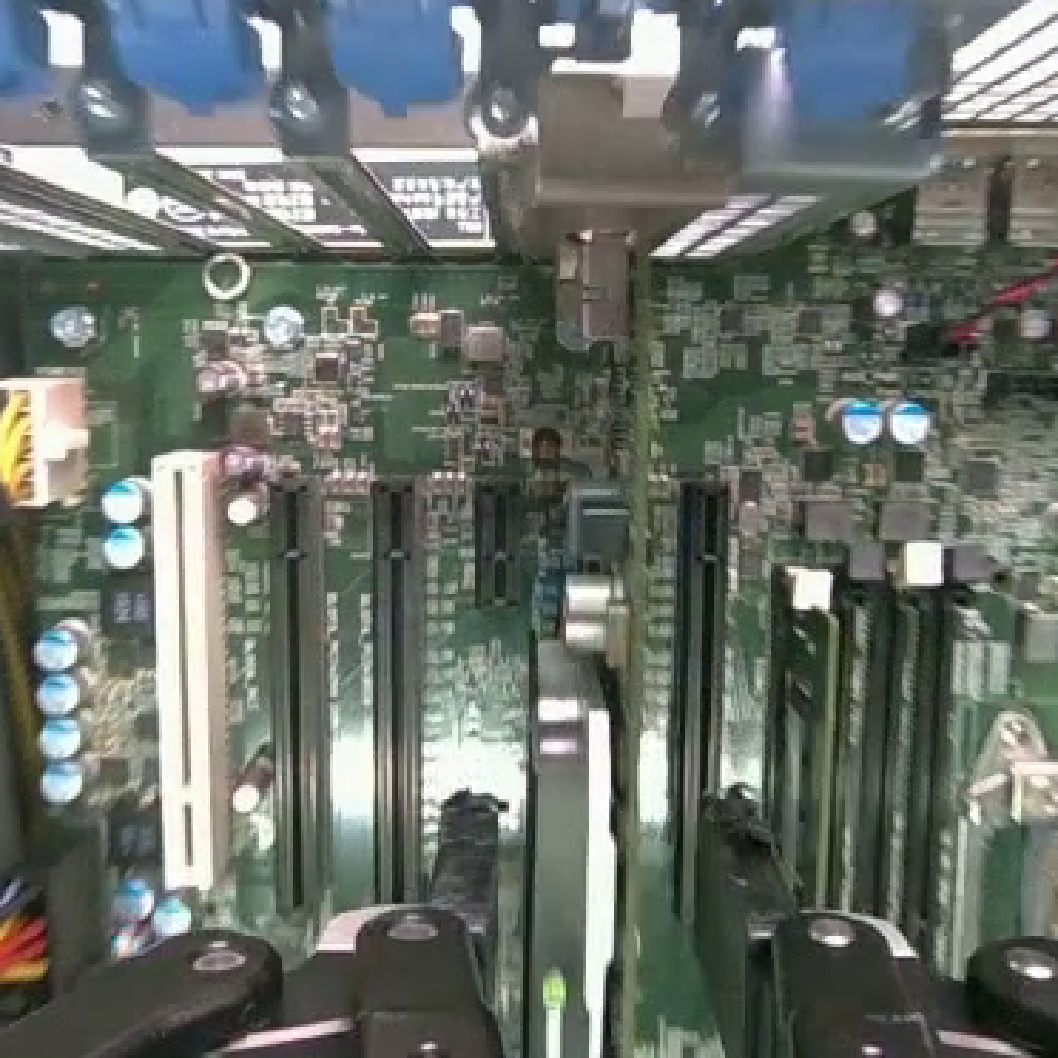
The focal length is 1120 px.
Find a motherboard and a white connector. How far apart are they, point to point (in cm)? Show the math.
Motherboard: at (988, 578), depth ~ 22.9 cm
White connector: at (186, 479), depth ~ 21.3 cm
Gap in the image plane ~ 16.0 cm
Depth gap = 22.9 - 21.3 = 1.6 cm
Straight-line distance = sqrt(gap in the image plane**2 + depth gap**2) = sqrt(16.0**2 + 1.6**2) = 16.1 cm
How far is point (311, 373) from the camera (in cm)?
22.3
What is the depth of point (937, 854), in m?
0.23
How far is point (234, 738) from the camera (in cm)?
22.9
